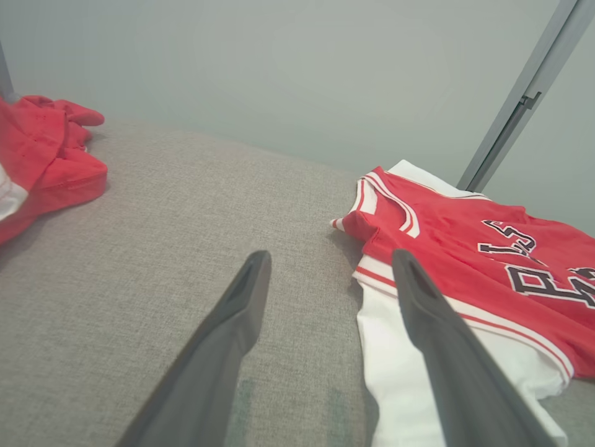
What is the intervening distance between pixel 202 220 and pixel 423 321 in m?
0.202

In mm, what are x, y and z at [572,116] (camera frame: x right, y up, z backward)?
(560, 222, -548)

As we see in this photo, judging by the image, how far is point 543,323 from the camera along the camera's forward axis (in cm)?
18.3

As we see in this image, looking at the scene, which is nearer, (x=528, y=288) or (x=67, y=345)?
(x=67, y=345)

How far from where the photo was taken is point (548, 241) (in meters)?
0.314

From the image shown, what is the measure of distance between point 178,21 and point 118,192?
440 millimetres

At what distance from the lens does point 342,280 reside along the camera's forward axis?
216 millimetres

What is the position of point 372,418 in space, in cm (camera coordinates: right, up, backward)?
(3.8, -10.0, -14.6)

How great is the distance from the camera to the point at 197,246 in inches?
8.70

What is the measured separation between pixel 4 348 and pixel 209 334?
14.4cm

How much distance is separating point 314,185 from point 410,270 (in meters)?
0.251

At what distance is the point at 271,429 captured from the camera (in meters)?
0.139

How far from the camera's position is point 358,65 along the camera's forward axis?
555 mm

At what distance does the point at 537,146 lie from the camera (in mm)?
594

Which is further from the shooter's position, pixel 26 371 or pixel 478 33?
pixel 478 33

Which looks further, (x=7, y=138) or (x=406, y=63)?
(x=406, y=63)

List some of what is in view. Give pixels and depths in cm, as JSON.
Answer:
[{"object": "garment", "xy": [528, 279], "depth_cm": 22.1}]

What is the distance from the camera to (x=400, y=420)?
0.459 feet
